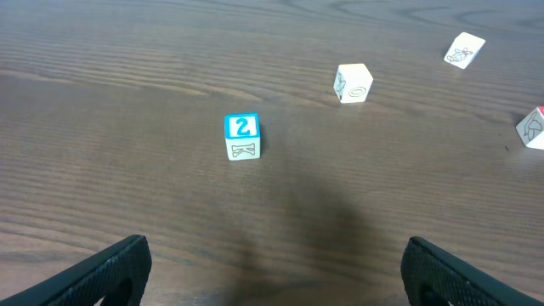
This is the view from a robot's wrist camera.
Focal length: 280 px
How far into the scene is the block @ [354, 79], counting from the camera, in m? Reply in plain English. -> The depth of the block @ [354, 79] is 0.290 meters.
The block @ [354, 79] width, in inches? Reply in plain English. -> The span of the block @ [354, 79] from edge to edge is 1.6 inches.
